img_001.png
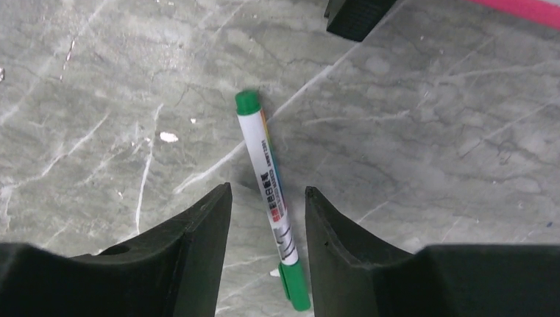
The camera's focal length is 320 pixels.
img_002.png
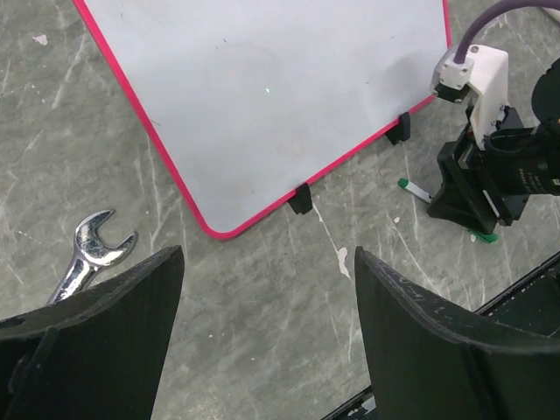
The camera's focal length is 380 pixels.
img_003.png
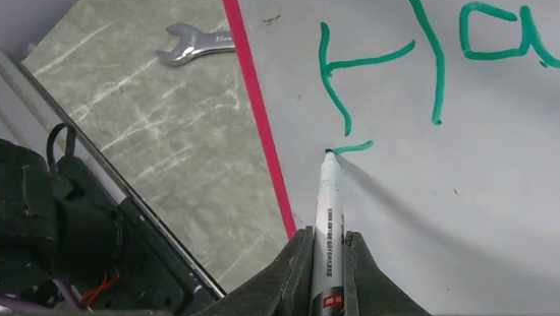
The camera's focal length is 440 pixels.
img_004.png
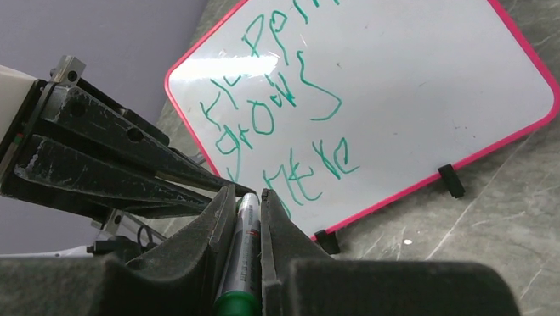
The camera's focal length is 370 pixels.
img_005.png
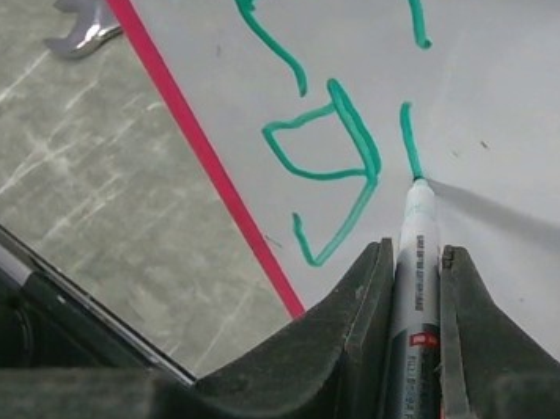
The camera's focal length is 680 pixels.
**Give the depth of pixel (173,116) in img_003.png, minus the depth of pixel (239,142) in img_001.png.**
11.2 inches

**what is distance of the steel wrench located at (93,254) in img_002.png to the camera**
Roughly 12.6 inches

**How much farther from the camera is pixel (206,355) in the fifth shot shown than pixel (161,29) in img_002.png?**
4.3 inches

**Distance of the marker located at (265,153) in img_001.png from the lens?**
Roughly 5.7 inches

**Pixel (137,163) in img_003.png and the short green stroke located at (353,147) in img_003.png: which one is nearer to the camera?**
The short green stroke located at (353,147) in img_003.png

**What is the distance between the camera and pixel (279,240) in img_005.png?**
Roughly 9.1 inches

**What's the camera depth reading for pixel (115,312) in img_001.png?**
Roughly 2.1 inches

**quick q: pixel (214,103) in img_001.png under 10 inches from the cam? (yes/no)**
Yes

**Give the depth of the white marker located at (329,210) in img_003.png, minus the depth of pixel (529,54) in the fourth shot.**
-6.9 inches

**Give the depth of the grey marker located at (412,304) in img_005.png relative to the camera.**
Roughly 4.9 inches

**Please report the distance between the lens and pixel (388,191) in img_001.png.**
Roughly 6.4 inches

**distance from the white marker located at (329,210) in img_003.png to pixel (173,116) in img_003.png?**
Roughly 12.3 inches

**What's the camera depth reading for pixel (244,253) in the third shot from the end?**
Roughly 14.2 inches

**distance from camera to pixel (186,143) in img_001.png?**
Roughly 5.9 inches

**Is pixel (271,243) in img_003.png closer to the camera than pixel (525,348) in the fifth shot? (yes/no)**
No

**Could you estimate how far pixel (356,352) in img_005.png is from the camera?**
Roughly 3.6 inches

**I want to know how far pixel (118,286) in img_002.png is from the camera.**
Roughly 4.0 inches

